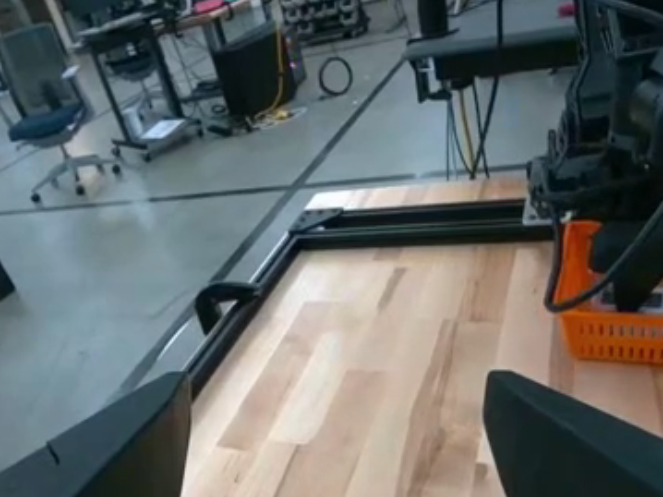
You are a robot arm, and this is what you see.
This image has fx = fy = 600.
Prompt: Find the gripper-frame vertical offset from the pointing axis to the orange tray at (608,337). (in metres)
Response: down 0.139

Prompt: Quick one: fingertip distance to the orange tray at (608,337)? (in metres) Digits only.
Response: 0.430

